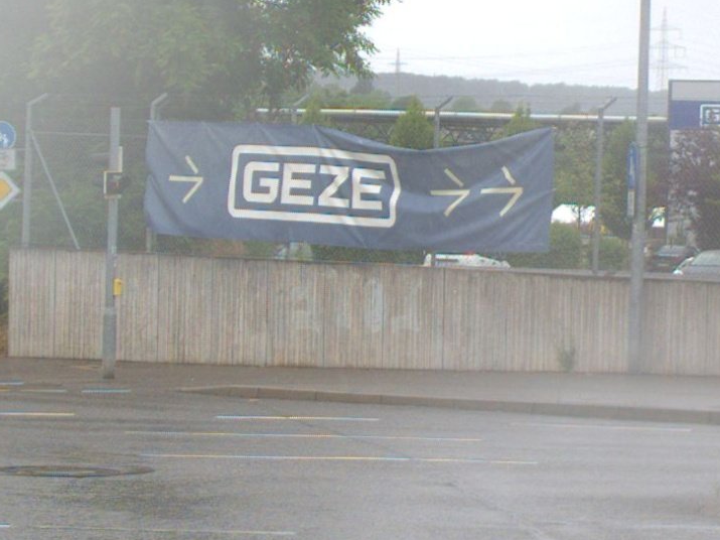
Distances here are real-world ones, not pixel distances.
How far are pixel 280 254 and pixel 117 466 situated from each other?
19.9m

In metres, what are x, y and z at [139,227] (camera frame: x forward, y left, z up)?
(49.42, 3.16, 0.60)

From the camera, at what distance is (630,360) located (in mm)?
40578

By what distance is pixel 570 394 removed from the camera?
3549 centimetres

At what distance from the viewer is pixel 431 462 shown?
25.6m

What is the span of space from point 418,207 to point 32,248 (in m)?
8.66

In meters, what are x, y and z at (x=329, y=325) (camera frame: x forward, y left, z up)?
(43.84, 0.38, -0.71)

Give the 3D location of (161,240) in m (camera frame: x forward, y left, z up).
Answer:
(50.01, 2.87, 0.43)

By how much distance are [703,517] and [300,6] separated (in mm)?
30169

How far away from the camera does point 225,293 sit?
4519cm

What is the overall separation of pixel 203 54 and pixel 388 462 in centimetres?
2302

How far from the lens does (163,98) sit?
51260mm

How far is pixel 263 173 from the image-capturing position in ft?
147

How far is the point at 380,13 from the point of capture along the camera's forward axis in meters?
50.8

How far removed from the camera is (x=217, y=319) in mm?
45275

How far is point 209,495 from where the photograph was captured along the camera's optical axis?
71.5 ft
